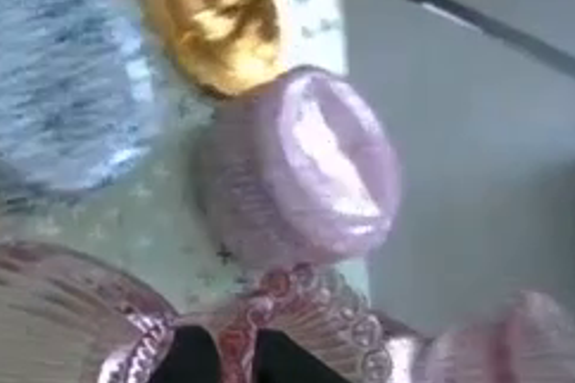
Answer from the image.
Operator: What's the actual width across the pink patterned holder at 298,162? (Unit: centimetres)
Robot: 6.5 centimetres
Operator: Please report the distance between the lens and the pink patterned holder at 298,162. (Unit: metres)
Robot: 0.226 metres
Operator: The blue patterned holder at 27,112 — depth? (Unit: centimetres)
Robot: 17.8 centimetres
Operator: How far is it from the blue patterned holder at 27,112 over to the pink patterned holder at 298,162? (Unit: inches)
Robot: 3.3 inches
